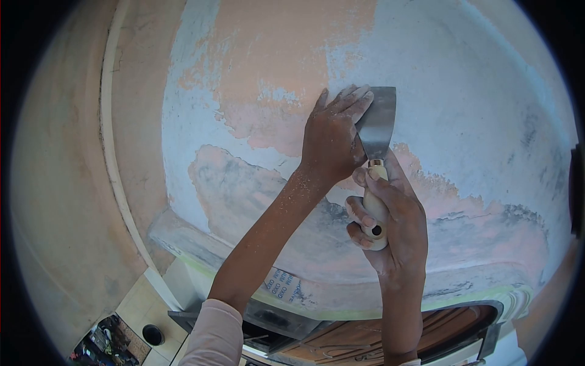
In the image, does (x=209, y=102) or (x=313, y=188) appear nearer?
(x=313, y=188)

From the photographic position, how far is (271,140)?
0.984 feet

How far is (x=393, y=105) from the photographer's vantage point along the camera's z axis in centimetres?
19.7

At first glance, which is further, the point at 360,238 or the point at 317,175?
the point at 317,175

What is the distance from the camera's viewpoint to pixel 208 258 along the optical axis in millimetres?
419

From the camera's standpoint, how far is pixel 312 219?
0.36 m

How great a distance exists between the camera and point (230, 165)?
34.5cm

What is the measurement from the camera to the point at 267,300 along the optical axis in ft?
1.25

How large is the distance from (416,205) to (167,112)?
1.542 ft

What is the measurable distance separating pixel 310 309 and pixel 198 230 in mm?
371

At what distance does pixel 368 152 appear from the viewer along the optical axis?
19.0 cm

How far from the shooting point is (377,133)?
19.2 centimetres

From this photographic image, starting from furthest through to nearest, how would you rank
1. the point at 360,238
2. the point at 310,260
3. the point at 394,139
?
1. the point at 310,260
2. the point at 394,139
3. the point at 360,238

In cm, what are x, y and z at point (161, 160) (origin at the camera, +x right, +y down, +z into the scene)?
(-34.8, -7.9, 38.3)

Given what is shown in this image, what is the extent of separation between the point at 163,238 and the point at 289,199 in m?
0.41

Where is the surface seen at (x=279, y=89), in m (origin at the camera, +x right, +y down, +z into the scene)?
(-0.029, -0.154, 0.255)

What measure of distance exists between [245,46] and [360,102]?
0.671 ft

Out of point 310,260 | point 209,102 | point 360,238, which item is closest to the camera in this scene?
point 360,238

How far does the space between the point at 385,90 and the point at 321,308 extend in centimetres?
45.9

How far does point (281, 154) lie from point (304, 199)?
11.2cm

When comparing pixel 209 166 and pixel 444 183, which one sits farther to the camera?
pixel 209 166

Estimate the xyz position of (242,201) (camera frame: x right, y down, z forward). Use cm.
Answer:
(-11.6, 2.3, 38.2)

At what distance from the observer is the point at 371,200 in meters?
0.17
